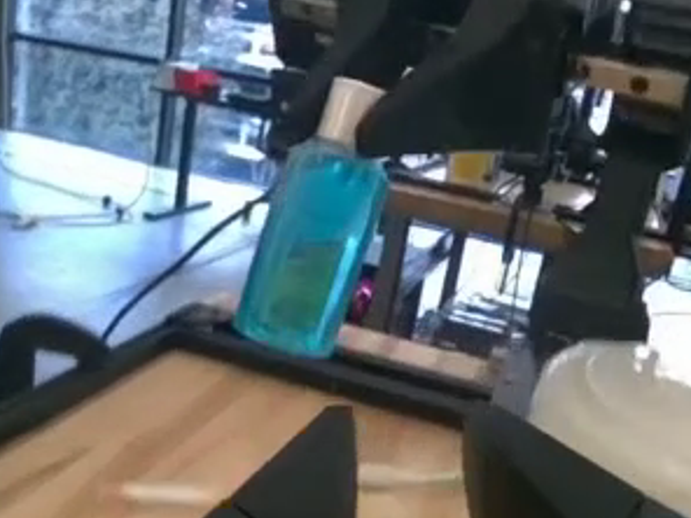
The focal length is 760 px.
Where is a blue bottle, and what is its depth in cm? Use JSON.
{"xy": [309, 248], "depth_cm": 24.3}
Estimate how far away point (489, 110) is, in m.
0.260
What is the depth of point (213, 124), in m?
4.711
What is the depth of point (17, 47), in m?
5.111
